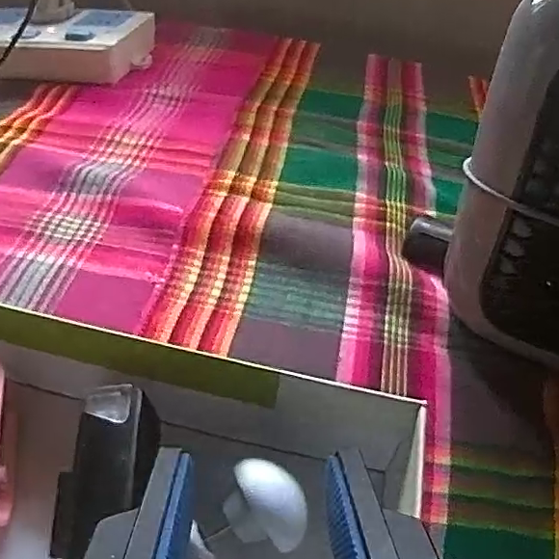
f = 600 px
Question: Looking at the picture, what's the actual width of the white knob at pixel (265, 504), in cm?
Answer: About 1.9 centimetres.

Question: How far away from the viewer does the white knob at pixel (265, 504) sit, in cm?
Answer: About 13.5 centimetres.

